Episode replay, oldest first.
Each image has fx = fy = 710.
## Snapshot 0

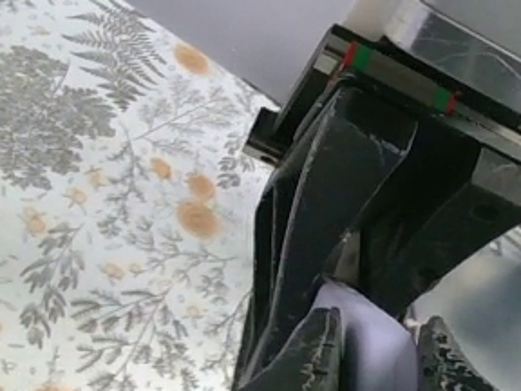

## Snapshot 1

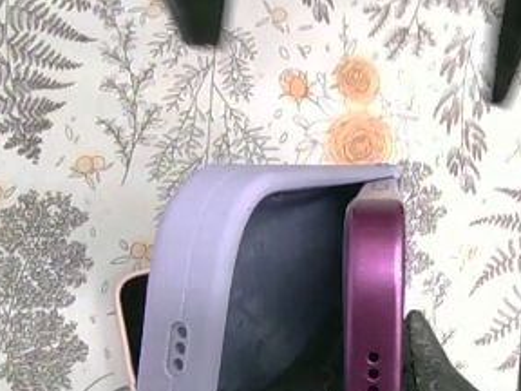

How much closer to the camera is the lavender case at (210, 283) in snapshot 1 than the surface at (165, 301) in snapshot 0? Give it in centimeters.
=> 46.2
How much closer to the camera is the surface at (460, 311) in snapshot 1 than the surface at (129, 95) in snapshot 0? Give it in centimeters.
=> 27.5
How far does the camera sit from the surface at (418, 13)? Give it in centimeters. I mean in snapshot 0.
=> 12.5
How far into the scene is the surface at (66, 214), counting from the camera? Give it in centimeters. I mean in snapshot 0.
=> 55.6
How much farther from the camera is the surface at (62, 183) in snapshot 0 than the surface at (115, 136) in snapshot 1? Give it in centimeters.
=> 12.8
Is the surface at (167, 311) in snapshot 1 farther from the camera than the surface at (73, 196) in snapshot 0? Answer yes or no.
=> No.
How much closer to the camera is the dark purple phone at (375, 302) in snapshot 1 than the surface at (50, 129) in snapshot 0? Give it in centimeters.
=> 50.9
